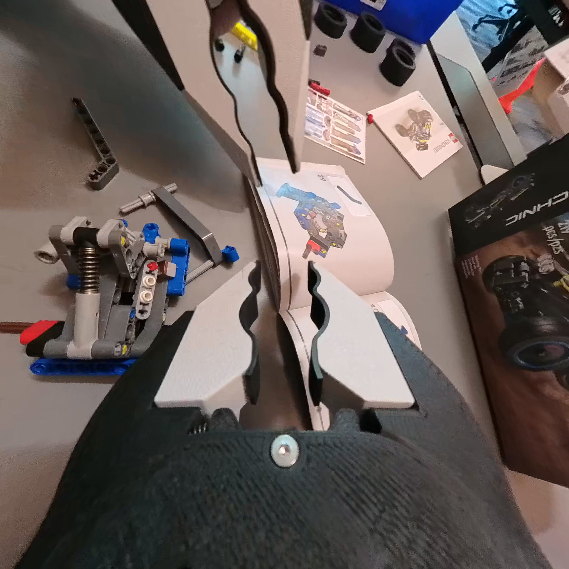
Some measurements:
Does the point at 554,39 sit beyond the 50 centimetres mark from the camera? yes
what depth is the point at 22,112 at about 15.0 centimetres
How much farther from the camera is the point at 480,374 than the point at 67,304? about 9.5 centimetres
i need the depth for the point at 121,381 about 6.7 centimetres
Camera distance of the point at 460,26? about 52.6 centimetres
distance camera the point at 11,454 about 10.5 centimetres
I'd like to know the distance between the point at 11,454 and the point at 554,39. about 232.8 centimetres
